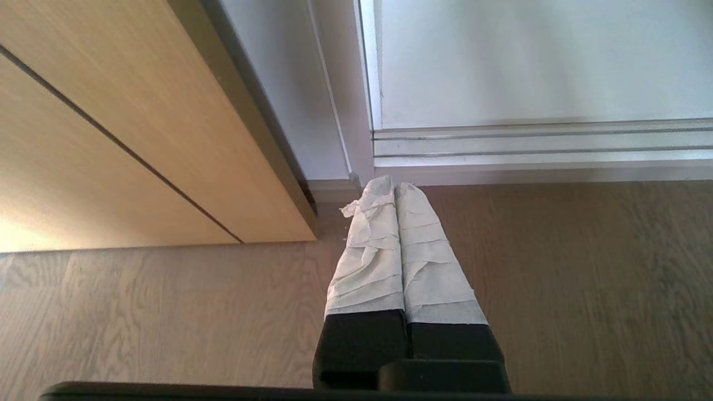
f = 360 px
(1) Depth order question: does the tan wooden panel at [111, 139] come after the wood floor at [167, 312] going away from the camera?
[A] No
[B] Yes
Solution: [A] No
(2) Is the point at [243, 216] more remote from the camera than the point at [536, 199]?
[A] Yes
[B] No
Solution: [B] No
(3) How far into the scene is the point at [332, 59], counting from the camera?
[A] 193mm
[B] 301mm
[C] 469mm
Solution: [C] 469mm
(4) How far is the wood floor at [167, 312] away from the tan wooden panel at [111, 139]?
[A] 129mm
[B] 820mm
[C] 239mm
[D] 443mm
Solution: [D] 443mm
(5) How long would a straight line from the point at [607, 280] to the point at [672, 372] be?
[A] 84mm
[B] 168mm
[C] 42mm
[D] 337mm
Solution: [B] 168mm
(6) depth of the point at [672, 372]
[A] 301mm
[B] 151mm
[C] 76mm
[D] 602mm
Solution: [D] 602mm
(7) How far off is the point at [680, 111] from whoever took this picture?
[A] 363mm
[B] 719mm
Solution: [B] 719mm
